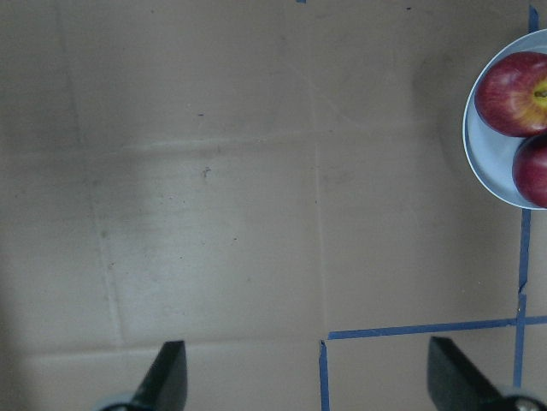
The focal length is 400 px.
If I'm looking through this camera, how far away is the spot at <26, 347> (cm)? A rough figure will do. 48
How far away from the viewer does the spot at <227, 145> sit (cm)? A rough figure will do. 43
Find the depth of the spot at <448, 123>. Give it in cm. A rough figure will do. 43
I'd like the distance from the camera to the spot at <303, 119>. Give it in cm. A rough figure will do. 43
